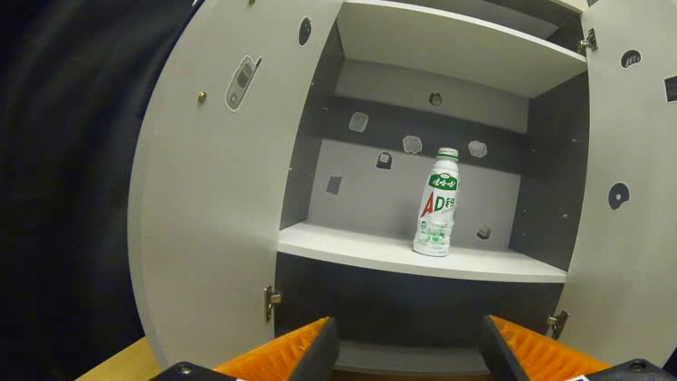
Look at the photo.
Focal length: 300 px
Camera-wise, the spot at pixel x=508, y=205 or the spot at pixel x=521, y=40, which is closer?

the spot at pixel x=521, y=40

Camera-wise, the spot at pixel x=415, y=74 or the spot at pixel x=273, y=62, which is closer?

the spot at pixel x=273, y=62

Camera-wise, the spot at pixel x=453, y=143 or the spot at pixel x=215, y=123, which is closer?

the spot at pixel x=215, y=123

Along the viewing direction, how far away is the spot at pixel x=534, y=289, in cm?

approx. 43.1 centimetres

